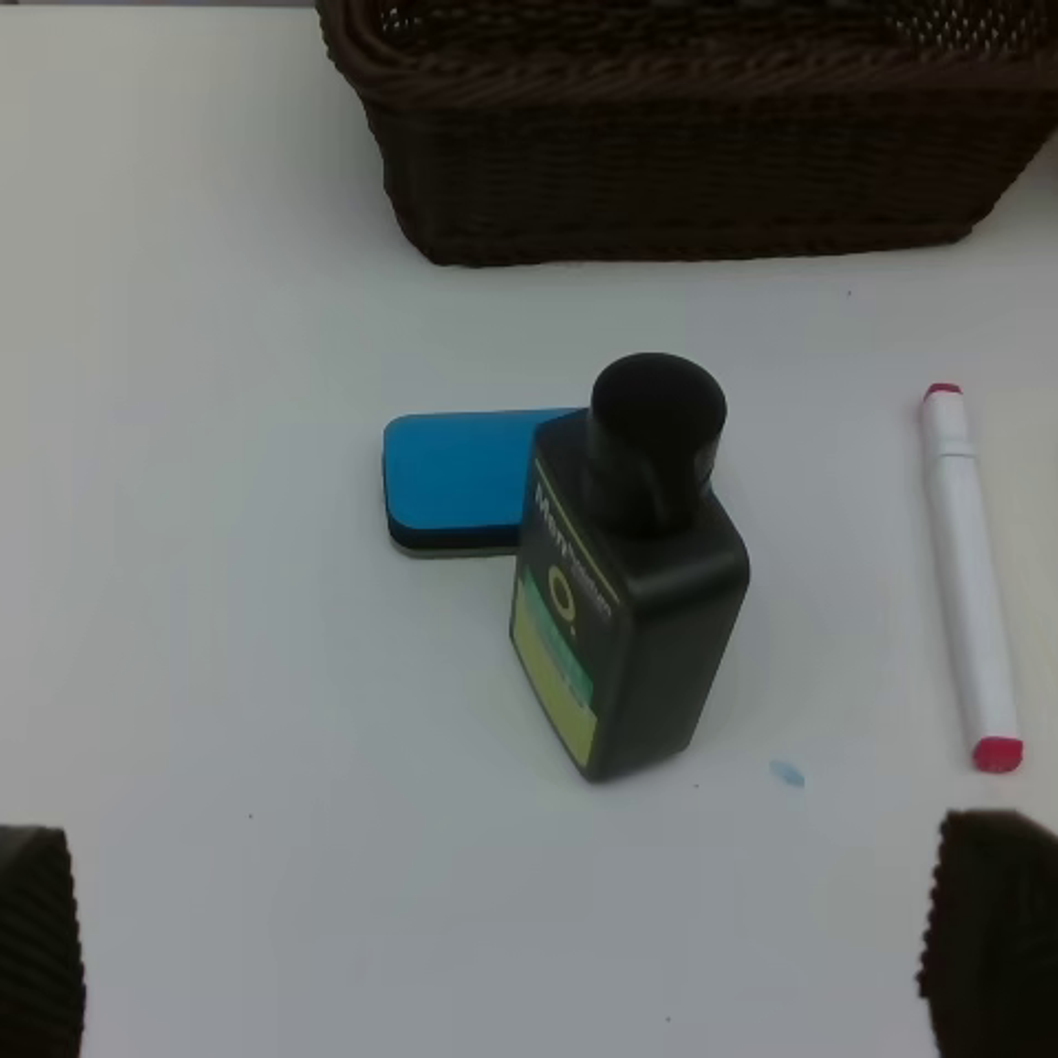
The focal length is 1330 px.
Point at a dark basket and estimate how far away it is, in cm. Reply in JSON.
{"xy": [552, 131], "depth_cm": 45.6}
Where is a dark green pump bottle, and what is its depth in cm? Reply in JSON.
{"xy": [635, 563], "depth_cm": 32.4}
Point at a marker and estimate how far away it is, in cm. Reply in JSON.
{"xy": [953, 483], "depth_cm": 46.1}
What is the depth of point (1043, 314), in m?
0.531
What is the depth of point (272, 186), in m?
0.546
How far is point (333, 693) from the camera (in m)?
0.414
